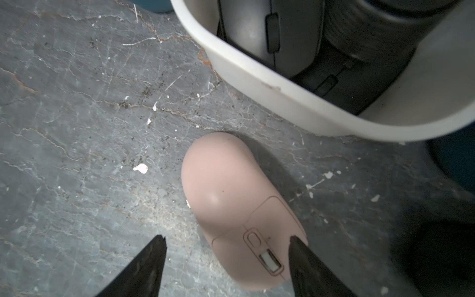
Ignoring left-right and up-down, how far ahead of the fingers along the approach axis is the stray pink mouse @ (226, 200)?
0.7 in
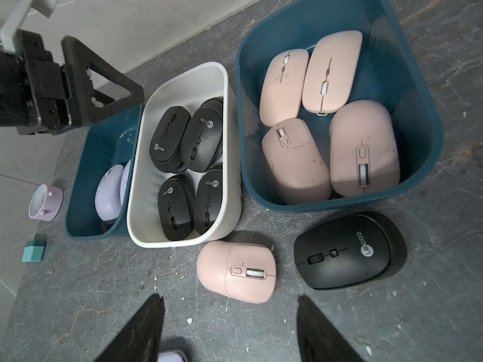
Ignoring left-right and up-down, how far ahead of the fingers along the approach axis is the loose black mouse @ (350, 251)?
3.4 in
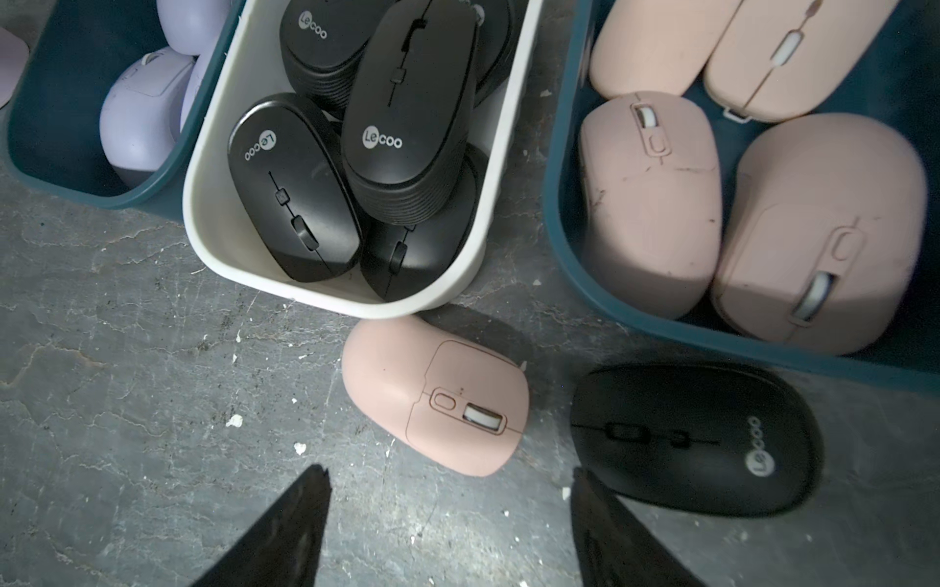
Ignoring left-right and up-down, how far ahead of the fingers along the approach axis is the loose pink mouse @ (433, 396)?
2.3 in
